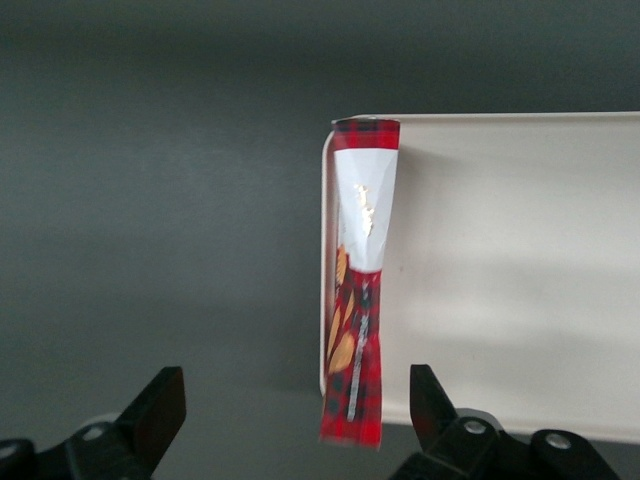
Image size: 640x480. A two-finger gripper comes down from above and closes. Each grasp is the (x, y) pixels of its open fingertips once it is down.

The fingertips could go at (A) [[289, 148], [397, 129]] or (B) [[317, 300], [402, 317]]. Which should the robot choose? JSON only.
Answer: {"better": "B", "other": "off_balance"}

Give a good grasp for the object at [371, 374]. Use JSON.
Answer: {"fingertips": [[322, 279], [397, 284]]}

